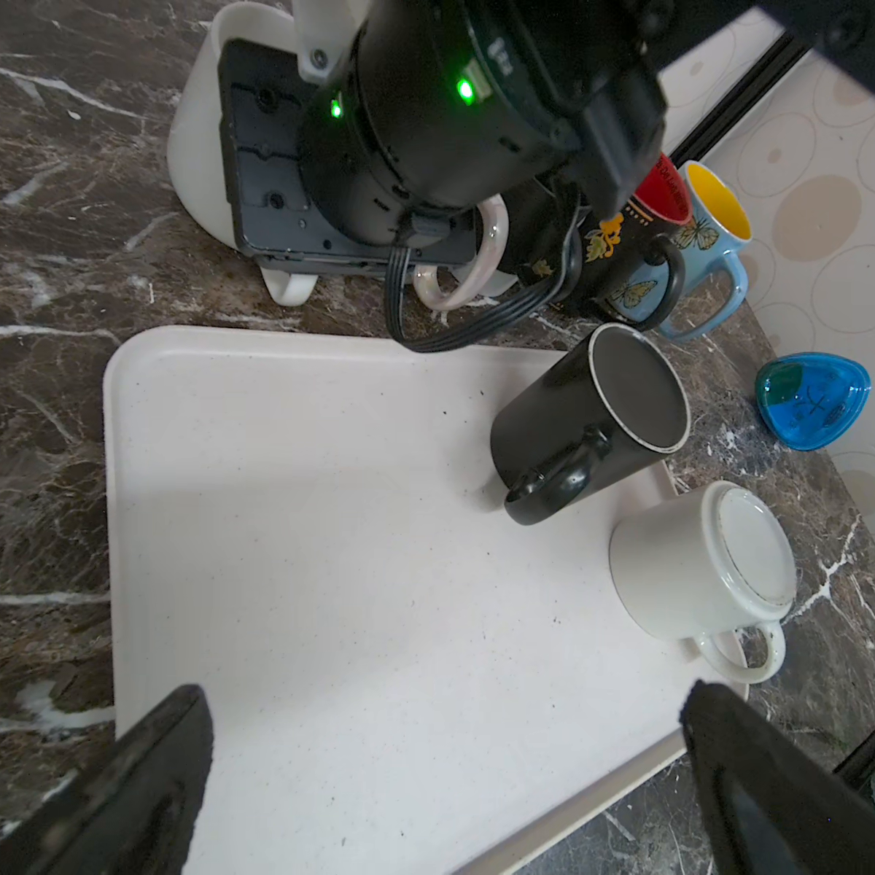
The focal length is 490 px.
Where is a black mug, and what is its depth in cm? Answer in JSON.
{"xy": [599, 421], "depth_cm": 26.3}
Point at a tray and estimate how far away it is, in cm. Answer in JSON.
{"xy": [443, 694], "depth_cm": 25.2}
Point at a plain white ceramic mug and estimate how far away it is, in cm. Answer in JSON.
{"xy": [701, 554], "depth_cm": 28.8}
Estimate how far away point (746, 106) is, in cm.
71.7
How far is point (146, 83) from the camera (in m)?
0.32
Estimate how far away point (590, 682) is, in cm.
29.8
